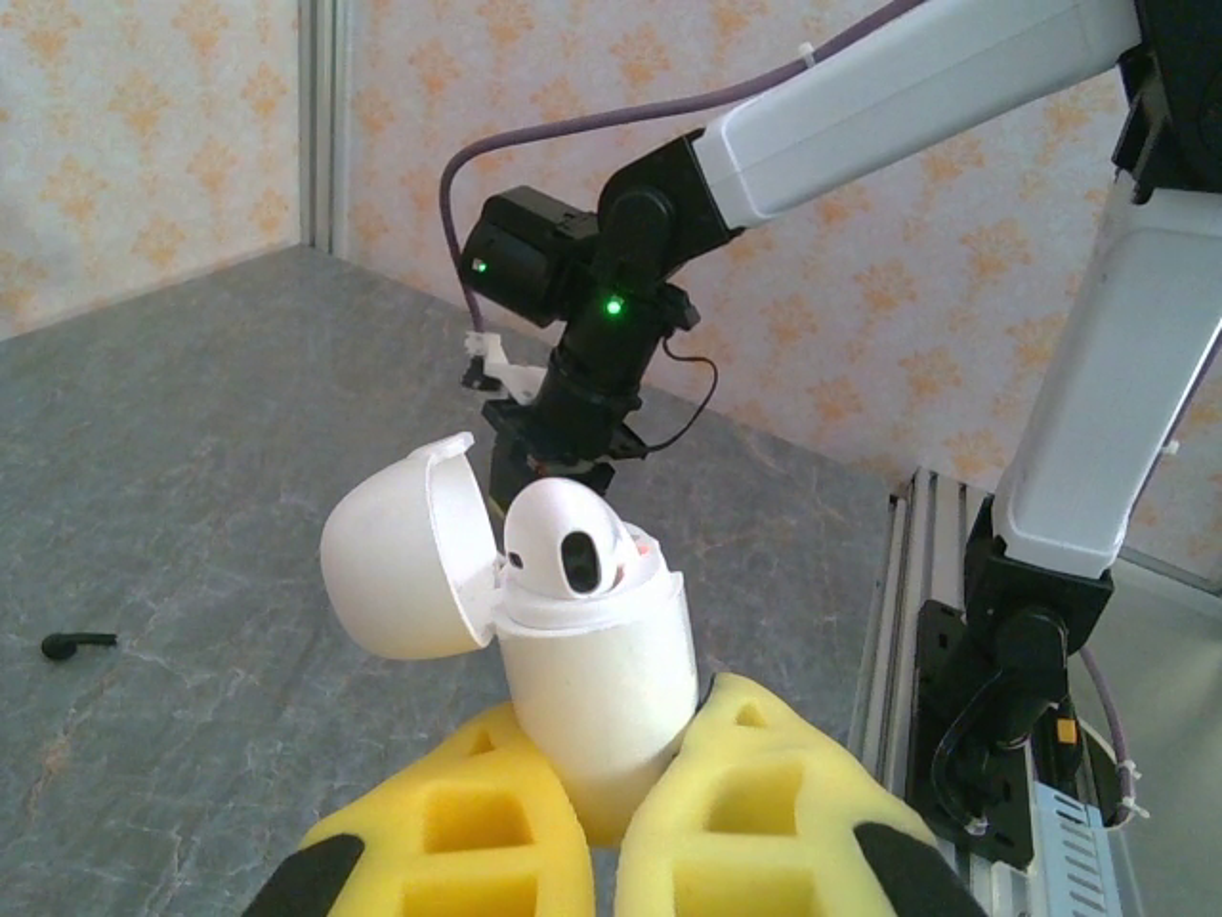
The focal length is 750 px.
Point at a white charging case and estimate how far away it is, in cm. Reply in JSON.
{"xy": [596, 652], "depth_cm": 7.1}
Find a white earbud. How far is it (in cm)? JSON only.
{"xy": [575, 545], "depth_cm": 7.3}
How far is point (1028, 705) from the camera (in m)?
0.43
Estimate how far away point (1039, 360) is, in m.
0.67
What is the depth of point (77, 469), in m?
0.50
